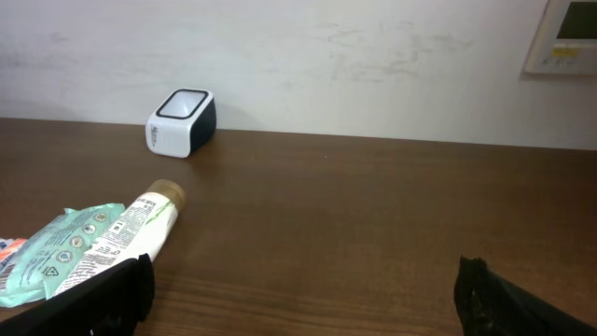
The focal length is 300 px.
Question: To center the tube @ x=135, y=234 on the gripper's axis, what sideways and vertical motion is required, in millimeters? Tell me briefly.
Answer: The gripper should go 163 millimeters left and 118 millimeters down.

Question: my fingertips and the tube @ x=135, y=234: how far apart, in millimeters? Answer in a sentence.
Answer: From the end effector fingertips to the tube @ x=135, y=234 it is 267 millimeters.

